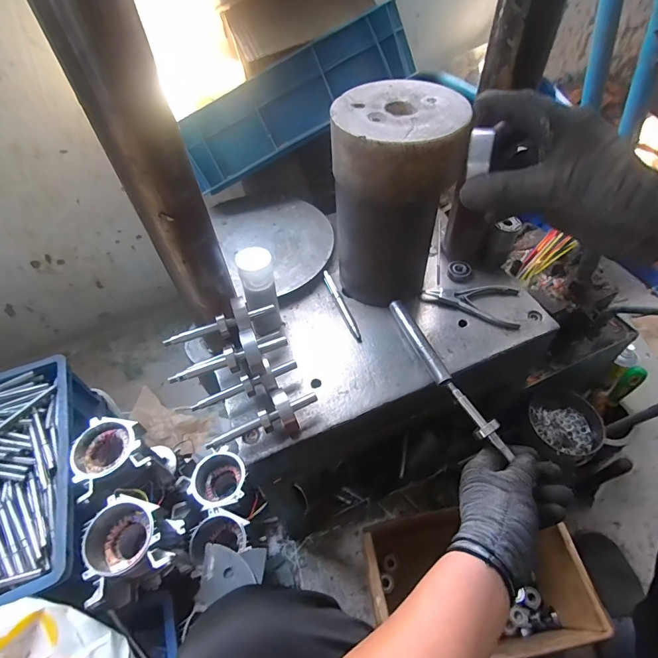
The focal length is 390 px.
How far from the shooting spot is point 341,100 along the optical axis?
1.434 feet

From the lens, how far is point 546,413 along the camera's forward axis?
0.74 meters

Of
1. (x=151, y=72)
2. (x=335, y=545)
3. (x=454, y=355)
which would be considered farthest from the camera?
(x=335, y=545)

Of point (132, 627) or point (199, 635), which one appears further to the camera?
point (132, 627)

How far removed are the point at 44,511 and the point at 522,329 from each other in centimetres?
74.3

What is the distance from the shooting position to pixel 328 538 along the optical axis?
0.80 m

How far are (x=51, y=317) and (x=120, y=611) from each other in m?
0.78

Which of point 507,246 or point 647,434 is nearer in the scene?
point 507,246

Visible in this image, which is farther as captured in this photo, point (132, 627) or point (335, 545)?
point (335, 545)

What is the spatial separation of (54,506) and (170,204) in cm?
51.6

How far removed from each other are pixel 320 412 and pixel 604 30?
58.2cm

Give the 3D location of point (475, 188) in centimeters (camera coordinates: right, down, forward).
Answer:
(11.3, -10.8, 30.1)

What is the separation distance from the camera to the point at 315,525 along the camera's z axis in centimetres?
80.4

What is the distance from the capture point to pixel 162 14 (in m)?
0.66

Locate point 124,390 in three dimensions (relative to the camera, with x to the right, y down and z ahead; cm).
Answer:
(-52.8, 15.8, 101.5)

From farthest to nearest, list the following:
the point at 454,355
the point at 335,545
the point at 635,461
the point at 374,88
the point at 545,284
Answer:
the point at 635,461 > the point at 335,545 > the point at 545,284 > the point at 454,355 > the point at 374,88

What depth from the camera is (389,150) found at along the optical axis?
1.254 ft

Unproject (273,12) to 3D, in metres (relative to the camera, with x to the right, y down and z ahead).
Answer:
(-0.091, -0.518, 0.644)

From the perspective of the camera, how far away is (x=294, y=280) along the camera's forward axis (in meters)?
0.59

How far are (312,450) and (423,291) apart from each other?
0.42 metres

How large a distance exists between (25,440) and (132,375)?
0.39m

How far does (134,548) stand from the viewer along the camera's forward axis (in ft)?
2.01

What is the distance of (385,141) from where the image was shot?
1.241 ft
